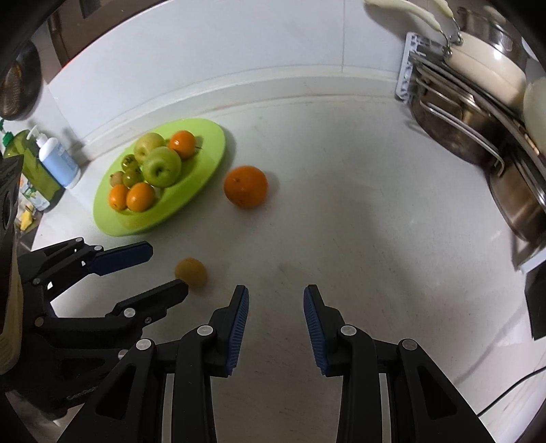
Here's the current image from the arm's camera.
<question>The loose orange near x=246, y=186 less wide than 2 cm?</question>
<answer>No</answer>
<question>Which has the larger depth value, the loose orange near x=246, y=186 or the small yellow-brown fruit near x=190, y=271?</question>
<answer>The loose orange</answer>
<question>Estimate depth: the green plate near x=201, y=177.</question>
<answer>About 21.6 cm</answer>
